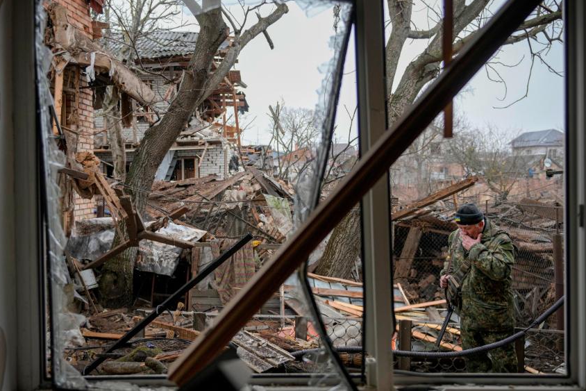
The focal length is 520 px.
- the man in camouflage uniform at 482,288 physical width: 48cm.
- viewer distance to the wooden plank at 344,292: 468cm.
- estimated 3D distance, the man in camouflage uniform at 482,288 to the wooden plank at 344,292: 142cm.
